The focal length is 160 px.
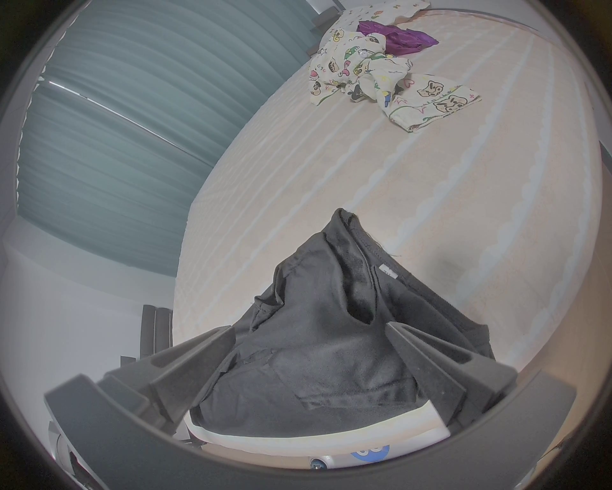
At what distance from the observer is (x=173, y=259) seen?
1753 mm

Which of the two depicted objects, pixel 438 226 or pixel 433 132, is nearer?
pixel 438 226

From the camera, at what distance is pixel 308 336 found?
0.505ft

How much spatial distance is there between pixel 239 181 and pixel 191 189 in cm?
126.8

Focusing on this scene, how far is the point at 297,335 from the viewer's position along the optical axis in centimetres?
16.3

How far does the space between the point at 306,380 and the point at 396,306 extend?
114 millimetres

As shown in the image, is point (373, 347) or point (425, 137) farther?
point (425, 137)

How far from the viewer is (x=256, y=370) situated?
190 mm

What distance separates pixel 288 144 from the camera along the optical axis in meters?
0.374

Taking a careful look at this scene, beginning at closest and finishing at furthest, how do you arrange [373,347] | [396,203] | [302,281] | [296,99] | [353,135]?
[373,347]
[396,203]
[302,281]
[353,135]
[296,99]

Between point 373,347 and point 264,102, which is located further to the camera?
point 264,102

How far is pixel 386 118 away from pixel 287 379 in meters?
0.384

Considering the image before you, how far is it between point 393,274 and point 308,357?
116 mm

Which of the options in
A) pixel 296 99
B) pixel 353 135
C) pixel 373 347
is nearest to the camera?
pixel 373 347

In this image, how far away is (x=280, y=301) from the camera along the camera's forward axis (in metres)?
0.197

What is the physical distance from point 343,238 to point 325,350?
0.114 meters

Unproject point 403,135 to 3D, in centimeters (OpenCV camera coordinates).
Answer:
(13.4, -14.9, 17.9)

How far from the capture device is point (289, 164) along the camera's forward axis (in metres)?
0.334

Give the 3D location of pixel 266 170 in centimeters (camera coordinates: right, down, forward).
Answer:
(-10.1, -19.1, 39.5)

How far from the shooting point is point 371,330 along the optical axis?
120 millimetres

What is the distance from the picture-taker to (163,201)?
1.283 meters

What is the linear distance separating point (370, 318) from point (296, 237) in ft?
0.509

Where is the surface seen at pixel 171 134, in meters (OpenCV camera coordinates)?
(-1.103, -0.907, 0.954)
